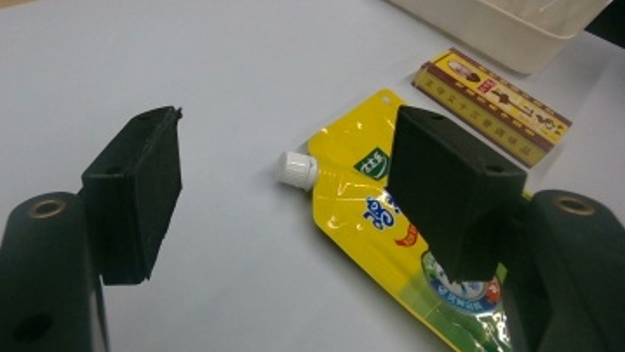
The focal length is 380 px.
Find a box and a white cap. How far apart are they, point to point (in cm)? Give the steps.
Box: at (517, 20), depth ~ 36.1 cm
White cap: at (296, 168), depth ~ 22.9 cm
Gap across the image ~ 26.4 cm
Depth gap = 36.1 - 22.9 = 13.2 cm
Total distance = sqrt(gap across the image**2 + depth gap**2) = sqrt(26.4**2 + 13.2**2) = 29.5 cm
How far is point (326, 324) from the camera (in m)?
0.193
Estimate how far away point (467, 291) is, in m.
0.197
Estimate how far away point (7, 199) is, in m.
0.206
